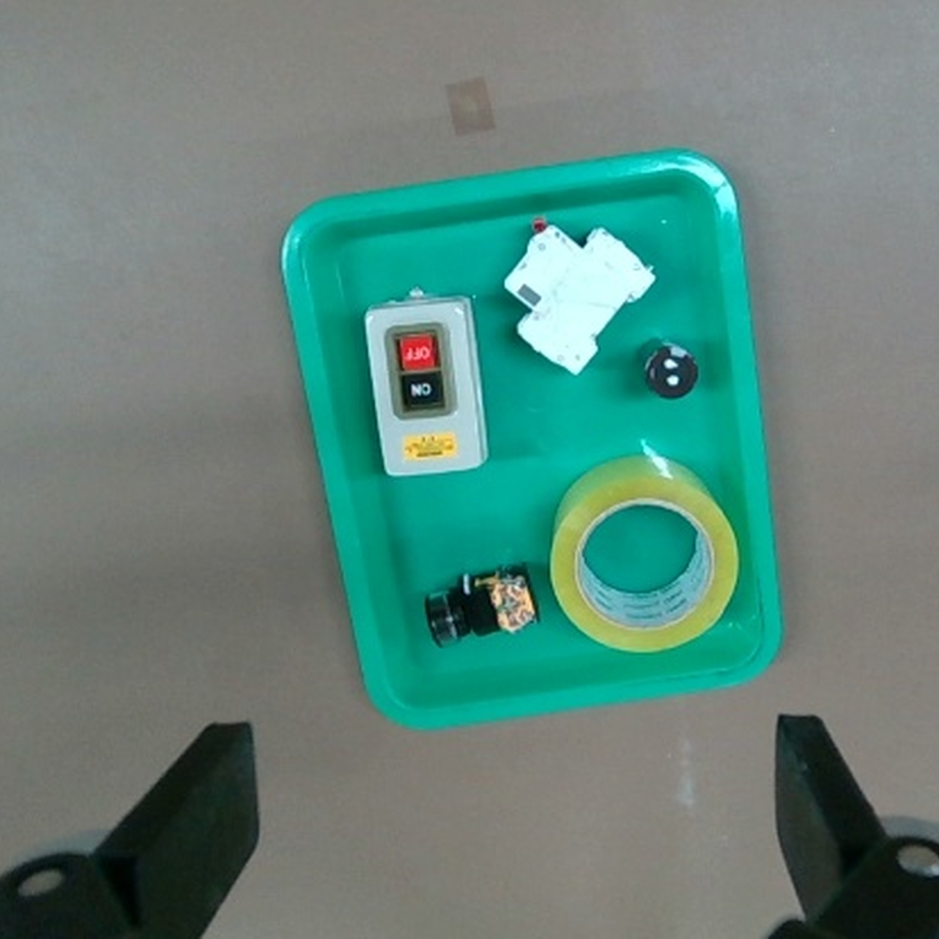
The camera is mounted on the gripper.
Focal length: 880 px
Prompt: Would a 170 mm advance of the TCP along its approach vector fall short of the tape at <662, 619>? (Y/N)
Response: Y

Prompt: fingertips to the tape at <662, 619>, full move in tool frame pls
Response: right by 6.2 cm, down by 10.1 cm, forward by 36.3 cm

